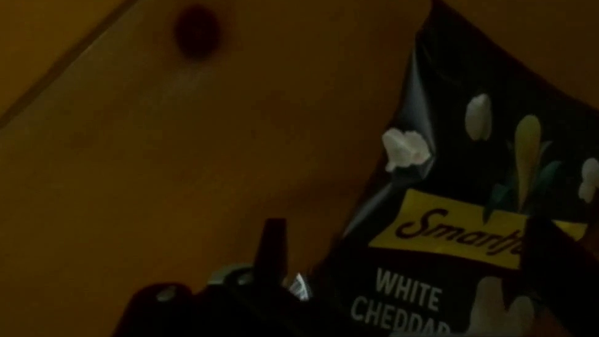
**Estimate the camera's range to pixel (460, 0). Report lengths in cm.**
It's roughly 17.8 centimetres from the lens.

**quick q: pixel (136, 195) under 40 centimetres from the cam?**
yes

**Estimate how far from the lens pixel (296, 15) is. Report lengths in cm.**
Roughly 16.9 centimetres from the viewpoint.

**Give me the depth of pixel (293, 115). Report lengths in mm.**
Somewhere near 179 millimetres.

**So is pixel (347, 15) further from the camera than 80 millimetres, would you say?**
yes

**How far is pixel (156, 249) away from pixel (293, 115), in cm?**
Close to 7.7 centimetres.

